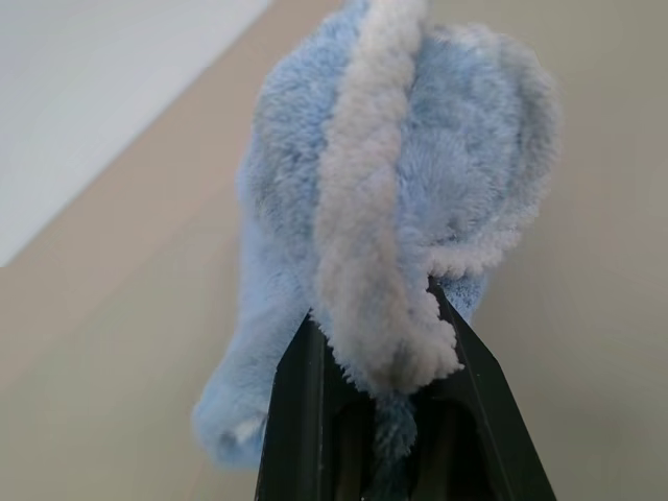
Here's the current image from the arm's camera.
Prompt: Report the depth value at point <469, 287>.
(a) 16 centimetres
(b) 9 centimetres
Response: b

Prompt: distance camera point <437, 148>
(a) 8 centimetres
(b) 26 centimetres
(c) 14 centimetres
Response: a

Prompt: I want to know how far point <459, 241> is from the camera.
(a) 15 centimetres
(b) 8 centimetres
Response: b

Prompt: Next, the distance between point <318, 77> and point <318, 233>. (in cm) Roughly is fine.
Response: 3 centimetres

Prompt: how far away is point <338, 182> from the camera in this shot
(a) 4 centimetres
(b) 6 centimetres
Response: b

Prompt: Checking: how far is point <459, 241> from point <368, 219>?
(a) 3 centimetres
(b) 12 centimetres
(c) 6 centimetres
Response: a

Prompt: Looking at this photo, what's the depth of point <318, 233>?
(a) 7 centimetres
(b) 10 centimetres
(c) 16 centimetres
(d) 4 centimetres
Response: a

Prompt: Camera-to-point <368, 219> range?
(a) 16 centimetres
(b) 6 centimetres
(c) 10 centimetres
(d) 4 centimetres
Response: b

